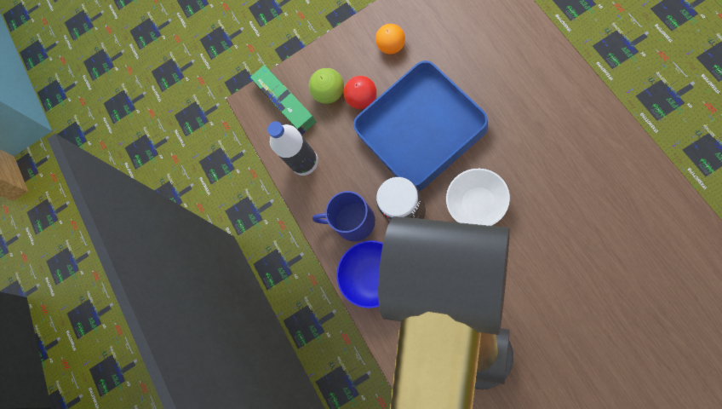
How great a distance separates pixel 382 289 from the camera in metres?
0.552

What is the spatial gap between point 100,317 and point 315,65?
4.234ft

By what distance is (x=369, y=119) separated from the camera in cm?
143.7

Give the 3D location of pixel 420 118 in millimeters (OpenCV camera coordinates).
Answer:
(127, -184, 1411)

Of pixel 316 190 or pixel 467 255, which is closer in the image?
pixel 467 255

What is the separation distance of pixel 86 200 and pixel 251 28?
131.6cm

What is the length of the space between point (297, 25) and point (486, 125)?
1259 millimetres

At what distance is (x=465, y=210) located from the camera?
1333 mm

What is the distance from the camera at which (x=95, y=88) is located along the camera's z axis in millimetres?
2519

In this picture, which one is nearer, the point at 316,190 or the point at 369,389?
the point at 316,190

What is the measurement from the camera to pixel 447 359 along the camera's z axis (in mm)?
550

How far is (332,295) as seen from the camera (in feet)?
6.857

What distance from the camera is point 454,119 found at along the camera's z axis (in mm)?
1394

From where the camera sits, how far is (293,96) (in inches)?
57.33

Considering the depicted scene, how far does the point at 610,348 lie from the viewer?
3.959 ft

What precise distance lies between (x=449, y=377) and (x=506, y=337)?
0.587 metres

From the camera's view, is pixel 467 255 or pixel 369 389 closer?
pixel 467 255

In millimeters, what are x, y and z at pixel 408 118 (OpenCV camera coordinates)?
(102, -185, 1417)

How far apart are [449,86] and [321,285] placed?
922 millimetres

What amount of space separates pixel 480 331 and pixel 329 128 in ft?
3.130

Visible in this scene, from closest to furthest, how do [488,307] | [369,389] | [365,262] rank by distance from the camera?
[488,307] < [365,262] < [369,389]

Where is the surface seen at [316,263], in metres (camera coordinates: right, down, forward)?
(-0.145, 0.192, 2.131)

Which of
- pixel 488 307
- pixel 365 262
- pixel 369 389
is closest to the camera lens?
pixel 488 307
